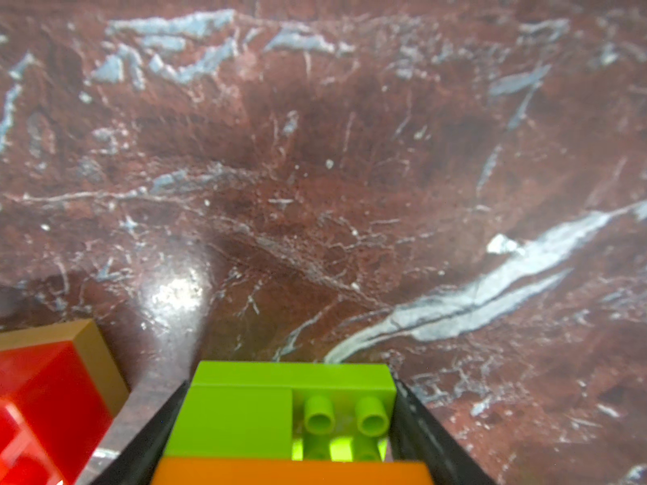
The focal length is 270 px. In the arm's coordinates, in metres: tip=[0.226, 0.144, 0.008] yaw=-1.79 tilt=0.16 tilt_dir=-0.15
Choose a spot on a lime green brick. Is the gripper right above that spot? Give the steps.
Lime green brick: pixel (239, 413)
Spot straight below the gripper: (292, 393)
Error right in the image ~ -0.015 m
Error up in the image ~ 0.010 m (measured parallel to the ground, though from here the point appears below the landing spot)
Image right, in the arm's axes = (cos(yaw), sin(yaw)) = (cos(-1.79), sin(-1.79)) = (-0.217, -0.976)
Image up, in the arm's axes = (-sin(yaw), cos(yaw)) = (0.976, -0.217)
Move = error right * image right + error up * image up = -0.015 * (-0.217, -0.976) + 0.010 * (0.976, -0.217) = (0.013, 0.012) m
New position = tip + move = (0.226, 0.144) + (0.013, 0.012) = (0.239, 0.156) m
Distance to move = sqrt(0.013**2 + 0.012**2) = 0.018 m
Lined up (within 0.02 m)? 0.018 < 0.02, so yes
